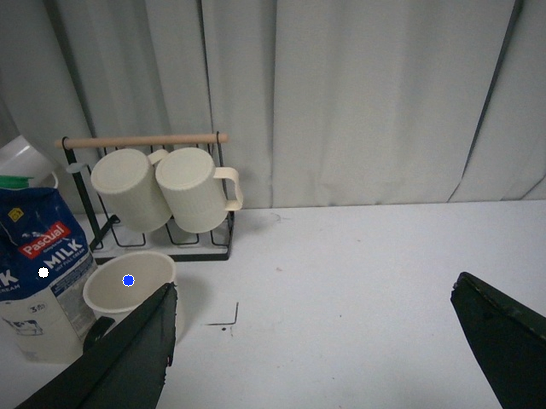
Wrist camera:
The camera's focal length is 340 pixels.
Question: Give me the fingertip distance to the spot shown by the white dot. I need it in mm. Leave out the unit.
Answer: 313

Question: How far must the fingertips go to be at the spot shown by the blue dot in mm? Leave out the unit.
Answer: 357

